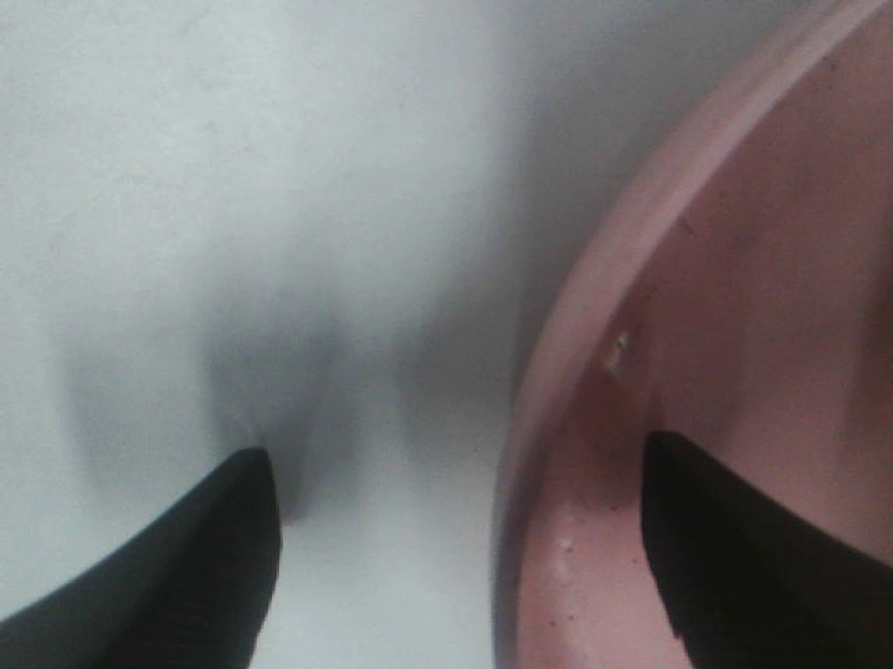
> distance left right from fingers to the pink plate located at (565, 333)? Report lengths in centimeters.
It comes to 2.0 centimeters to the right.
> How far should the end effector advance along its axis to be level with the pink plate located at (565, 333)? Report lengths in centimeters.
Approx. 0.7 centimeters.
